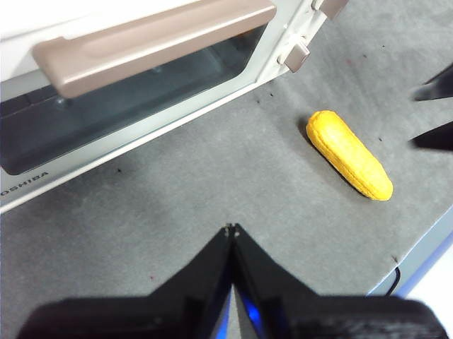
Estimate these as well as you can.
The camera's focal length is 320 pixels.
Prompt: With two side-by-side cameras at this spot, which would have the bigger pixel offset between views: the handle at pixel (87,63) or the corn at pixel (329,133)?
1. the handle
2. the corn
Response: 1.

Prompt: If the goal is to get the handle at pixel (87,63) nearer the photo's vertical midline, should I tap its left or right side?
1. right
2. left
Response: 2.

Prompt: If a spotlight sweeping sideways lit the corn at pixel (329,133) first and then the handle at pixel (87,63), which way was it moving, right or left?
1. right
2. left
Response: 2.

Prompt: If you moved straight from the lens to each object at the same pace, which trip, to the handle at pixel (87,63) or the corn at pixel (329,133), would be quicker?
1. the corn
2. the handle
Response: 2.

